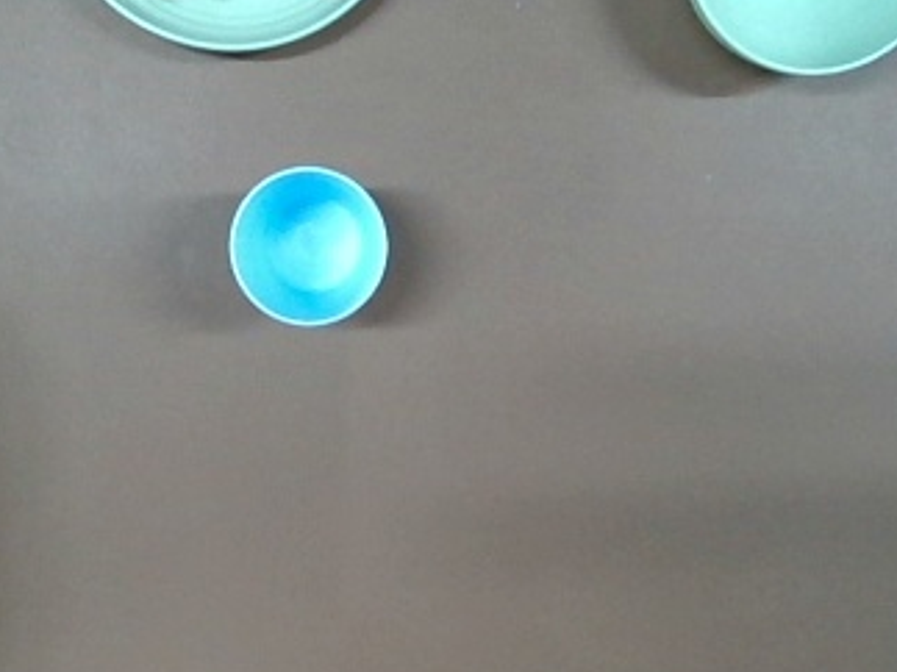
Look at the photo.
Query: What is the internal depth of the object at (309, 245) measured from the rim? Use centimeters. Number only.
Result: 4.8
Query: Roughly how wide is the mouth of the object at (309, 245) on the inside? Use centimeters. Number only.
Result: 7.3
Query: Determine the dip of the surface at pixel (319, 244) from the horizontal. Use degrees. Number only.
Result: 8
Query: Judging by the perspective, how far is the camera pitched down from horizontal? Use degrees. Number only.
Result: 82
